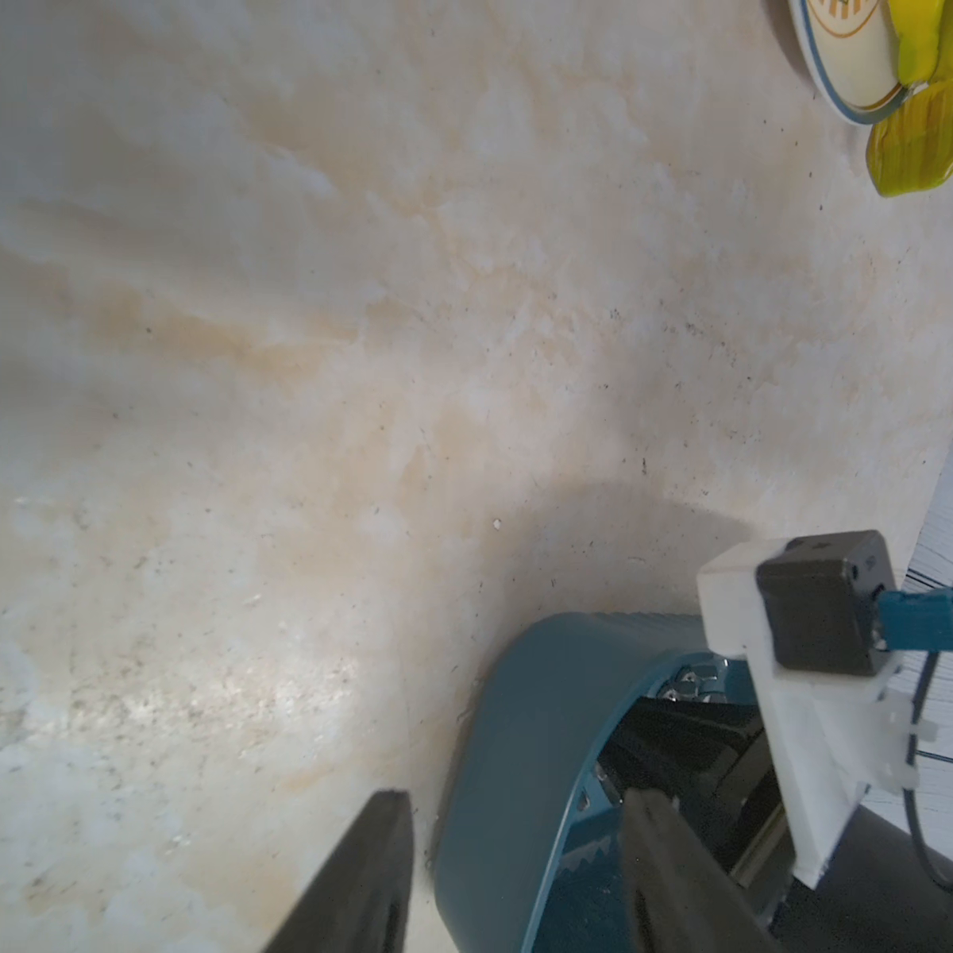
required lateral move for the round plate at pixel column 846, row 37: Right
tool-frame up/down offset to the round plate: 156 mm up
